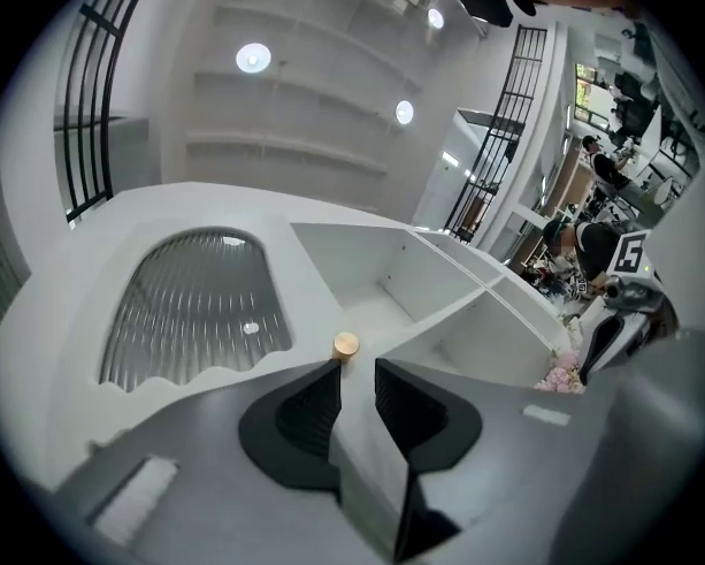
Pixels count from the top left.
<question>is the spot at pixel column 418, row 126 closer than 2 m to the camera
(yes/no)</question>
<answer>no</answer>
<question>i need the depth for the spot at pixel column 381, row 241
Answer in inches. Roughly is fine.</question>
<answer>about 21 in</answer>
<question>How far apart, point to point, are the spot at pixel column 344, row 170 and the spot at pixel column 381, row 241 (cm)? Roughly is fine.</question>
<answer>about 433 cm</answer>
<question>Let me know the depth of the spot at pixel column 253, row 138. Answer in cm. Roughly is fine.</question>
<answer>about 262 cm</answer>
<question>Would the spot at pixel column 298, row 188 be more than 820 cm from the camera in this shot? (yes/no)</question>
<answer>no</answer>
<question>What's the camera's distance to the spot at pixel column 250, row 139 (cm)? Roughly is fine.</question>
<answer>about 261 cm</answer>
